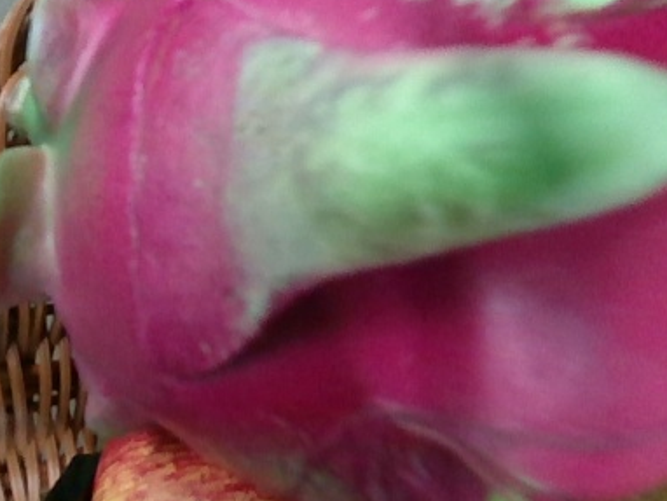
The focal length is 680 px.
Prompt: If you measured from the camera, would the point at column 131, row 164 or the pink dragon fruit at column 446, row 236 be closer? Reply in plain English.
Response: The pink dragon fruit at column 446, row 236, by the look of it.

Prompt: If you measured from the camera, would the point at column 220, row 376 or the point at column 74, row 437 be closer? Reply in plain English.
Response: The point at column 220, row 376, by the look of it.

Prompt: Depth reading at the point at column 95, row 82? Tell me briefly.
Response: Close to 8.6 cm.

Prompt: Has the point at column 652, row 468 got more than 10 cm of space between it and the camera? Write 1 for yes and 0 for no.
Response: 0

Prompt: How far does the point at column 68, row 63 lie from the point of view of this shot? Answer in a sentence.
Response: That's 9.2 cm.

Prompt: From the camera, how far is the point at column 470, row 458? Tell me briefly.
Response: Looks like 7.9 cm.

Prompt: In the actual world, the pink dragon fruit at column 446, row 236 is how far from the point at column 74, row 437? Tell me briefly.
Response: Around 14.3 cm.

